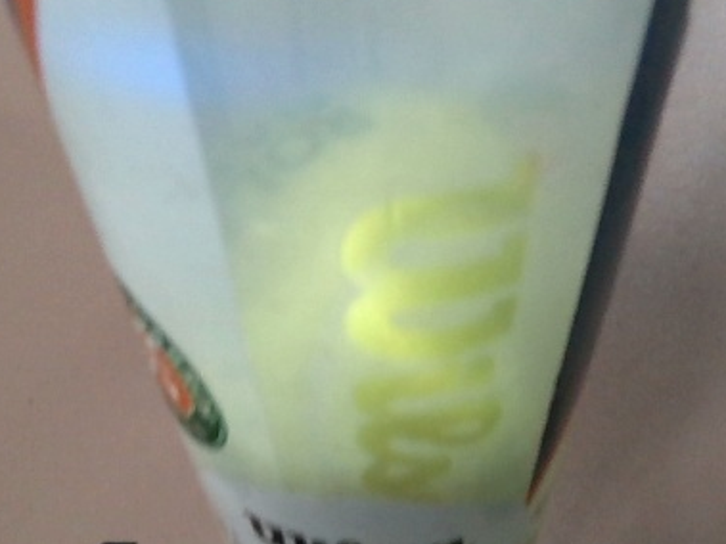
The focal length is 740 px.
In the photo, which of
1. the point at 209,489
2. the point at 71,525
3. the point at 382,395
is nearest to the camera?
the point at 382,395

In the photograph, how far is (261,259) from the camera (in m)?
0.073

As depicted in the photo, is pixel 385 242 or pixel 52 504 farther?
pixel 52 504

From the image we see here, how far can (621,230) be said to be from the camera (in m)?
0.202

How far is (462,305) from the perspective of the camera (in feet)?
0.254

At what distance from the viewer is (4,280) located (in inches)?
11.05

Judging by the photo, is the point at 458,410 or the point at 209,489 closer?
the point at 458,410

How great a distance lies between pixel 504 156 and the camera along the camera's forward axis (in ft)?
0.216

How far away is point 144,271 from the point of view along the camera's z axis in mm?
82

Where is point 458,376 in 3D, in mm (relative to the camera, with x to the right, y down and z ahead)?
(11, 12, 85)

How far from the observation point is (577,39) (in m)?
0.062

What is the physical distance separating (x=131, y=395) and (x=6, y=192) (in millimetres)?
128

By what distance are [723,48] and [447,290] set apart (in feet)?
1.222

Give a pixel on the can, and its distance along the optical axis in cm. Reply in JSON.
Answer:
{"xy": [366, 232], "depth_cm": 7.0}

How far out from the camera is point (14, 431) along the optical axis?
0.233 meters

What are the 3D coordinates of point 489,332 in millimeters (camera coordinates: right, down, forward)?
(14, 7, 82)

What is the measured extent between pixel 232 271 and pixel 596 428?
0.584ft

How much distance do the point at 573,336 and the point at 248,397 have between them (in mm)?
68

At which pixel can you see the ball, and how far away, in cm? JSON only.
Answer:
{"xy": [393, 330], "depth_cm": 7.9}
